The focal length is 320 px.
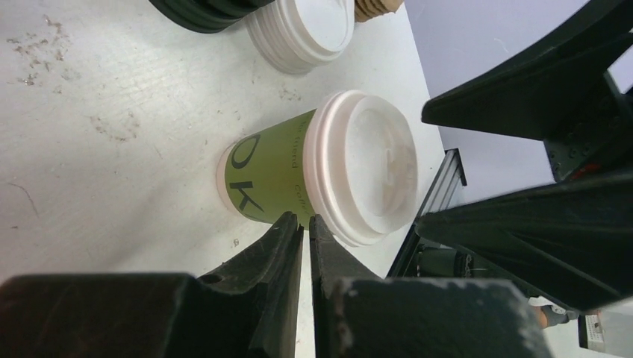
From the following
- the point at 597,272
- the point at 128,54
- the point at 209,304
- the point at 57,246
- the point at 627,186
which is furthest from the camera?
the point at 128,54

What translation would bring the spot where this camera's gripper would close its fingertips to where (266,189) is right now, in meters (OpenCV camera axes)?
(-0.023, -0.013, 0.039)

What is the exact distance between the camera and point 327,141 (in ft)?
0.512

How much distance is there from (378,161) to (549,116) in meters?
0.108

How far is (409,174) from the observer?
19.0cm

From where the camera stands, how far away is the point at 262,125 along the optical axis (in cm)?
27.2

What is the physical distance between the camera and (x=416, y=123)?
53.2 cm

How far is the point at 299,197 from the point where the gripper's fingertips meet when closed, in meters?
0.021

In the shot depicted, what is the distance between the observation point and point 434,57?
0.598 meters

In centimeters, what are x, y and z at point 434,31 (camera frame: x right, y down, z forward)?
(21.5, -27.2, 57.7)

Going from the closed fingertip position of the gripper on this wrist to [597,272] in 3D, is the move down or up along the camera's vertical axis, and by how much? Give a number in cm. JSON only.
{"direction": "down", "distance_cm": 1.9}

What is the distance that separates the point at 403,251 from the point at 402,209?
0.301m

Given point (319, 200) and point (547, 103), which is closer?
point (319, 200)

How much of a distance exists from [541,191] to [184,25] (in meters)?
0.230

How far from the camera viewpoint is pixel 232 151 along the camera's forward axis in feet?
0.759

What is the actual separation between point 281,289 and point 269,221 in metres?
0.120

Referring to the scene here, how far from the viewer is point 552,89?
17.3 centimetres

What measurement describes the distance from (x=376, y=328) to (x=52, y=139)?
19.5 cm

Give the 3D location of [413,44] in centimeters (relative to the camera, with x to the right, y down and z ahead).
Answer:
(16.8, -23.6, 54.6)

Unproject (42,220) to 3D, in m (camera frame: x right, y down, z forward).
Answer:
(-0.134, 0.018, 0.157)

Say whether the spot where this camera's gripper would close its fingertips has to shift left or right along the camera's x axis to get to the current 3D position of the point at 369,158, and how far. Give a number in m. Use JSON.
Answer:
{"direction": "right", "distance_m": 0.034}

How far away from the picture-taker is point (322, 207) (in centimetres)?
15.8

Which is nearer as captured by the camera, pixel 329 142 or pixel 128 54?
pixel 329 142

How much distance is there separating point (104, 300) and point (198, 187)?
20.0 centimetres

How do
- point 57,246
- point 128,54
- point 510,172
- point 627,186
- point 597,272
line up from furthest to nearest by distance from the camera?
1. point 510,172
2. point 128,54
3. point 57,246
4. point 597,272
5. point 627,186

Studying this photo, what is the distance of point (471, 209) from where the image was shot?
0.138m

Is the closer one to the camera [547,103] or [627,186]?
[627,186]
